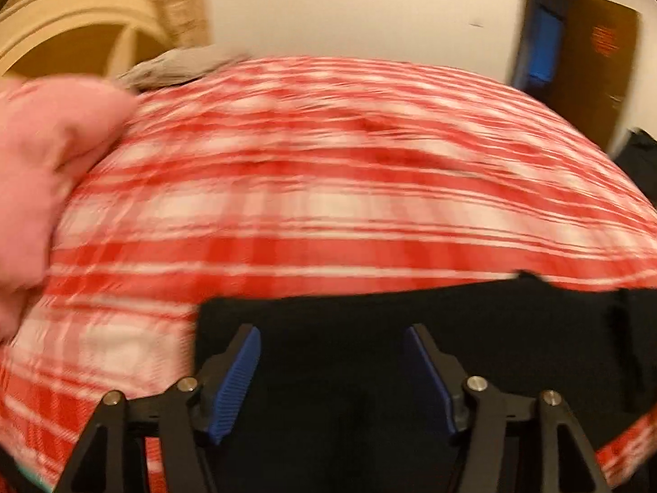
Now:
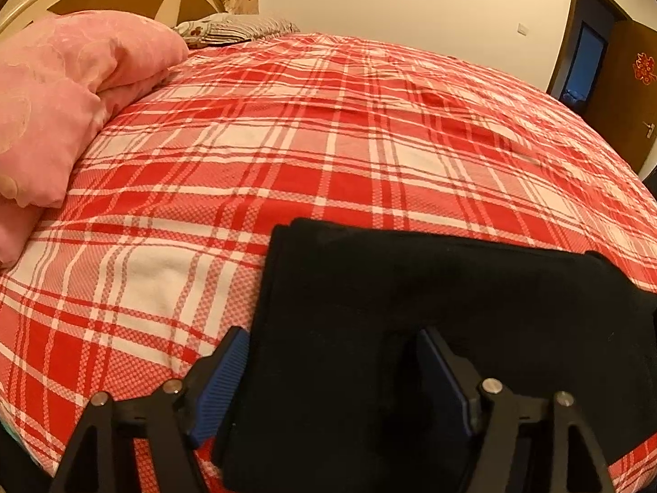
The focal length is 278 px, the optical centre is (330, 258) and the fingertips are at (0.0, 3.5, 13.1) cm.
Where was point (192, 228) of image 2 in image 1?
[144, 304]
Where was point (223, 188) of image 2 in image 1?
[165, 264]
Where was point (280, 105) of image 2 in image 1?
[216, 165]
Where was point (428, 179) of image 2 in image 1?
[345, 227]
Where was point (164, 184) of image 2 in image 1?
[120, 264]
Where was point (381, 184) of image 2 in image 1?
[298, 241]
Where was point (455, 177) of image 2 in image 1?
[373, 218]
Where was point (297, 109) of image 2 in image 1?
[230, 167]
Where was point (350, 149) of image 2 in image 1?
[273, 207]
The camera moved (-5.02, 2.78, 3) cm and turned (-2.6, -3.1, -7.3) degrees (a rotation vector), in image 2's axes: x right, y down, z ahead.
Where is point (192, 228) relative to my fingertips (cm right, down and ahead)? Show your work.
Same point in image 1: (144, 304)
Lens distortion: too large to triangulate
Depth ≈ 15.1 cm
Right of the camera ≈ -8.3 cm
Down from the camera ≈ -1.8 cm
From the fingertips = (right, down, depth) - fingertips = (-8.3, -1.8, 15.1) - (0.0, 3.5, 13.1) = (-8.3, -5.3, 2.0) cm
If I closed now, would that point be between the fingertips? no
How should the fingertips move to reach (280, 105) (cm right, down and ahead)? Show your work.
Same point in image 1: (216, 165)
Lens distortion: too large to triangulate
Depth ≈ 27.7 cm
Right of the camera ≈ -5.7 cm
Down from the camera ≈ -17.4 cm
From the fingertips = (right, down, depth) - fingertips = (-5.7, -17.4, 27.7) - (0.0, 3.5, 13.1) = (-5.7, -20.9, 14.6) cm
If I closed now, would that point be between the fingertips? no
